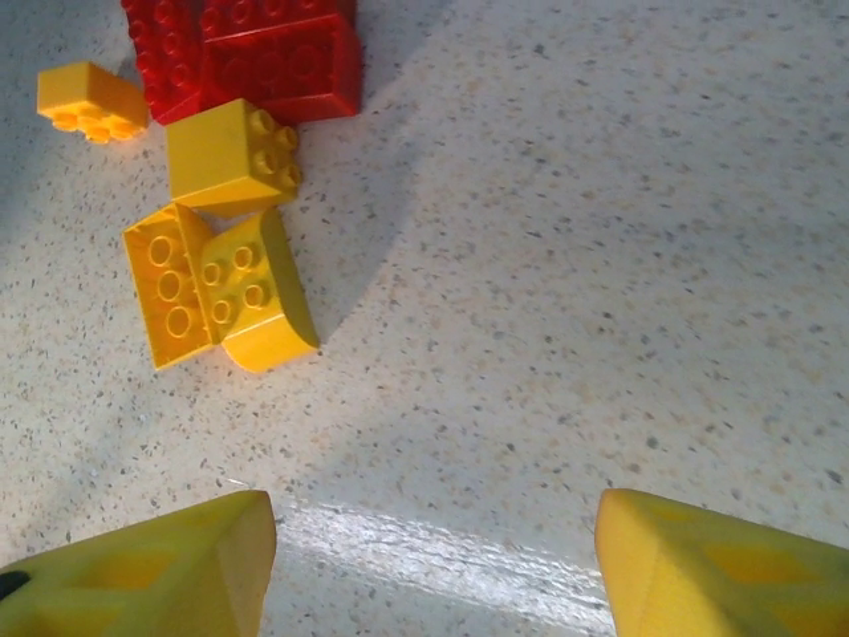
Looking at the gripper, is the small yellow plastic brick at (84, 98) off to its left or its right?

left

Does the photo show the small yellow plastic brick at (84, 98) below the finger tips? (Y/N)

N

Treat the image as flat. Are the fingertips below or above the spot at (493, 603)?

above

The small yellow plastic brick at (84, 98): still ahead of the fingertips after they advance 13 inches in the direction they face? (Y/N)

N

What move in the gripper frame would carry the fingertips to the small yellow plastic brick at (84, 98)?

left 5.9 inches / up 2.4 inches / forward 6.8 inches

